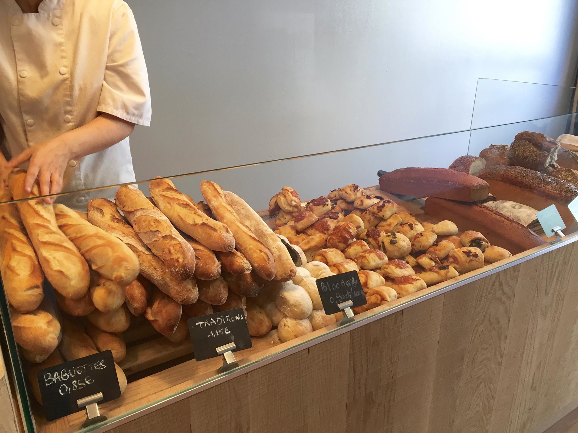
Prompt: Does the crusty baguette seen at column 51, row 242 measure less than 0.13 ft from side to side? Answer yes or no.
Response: no

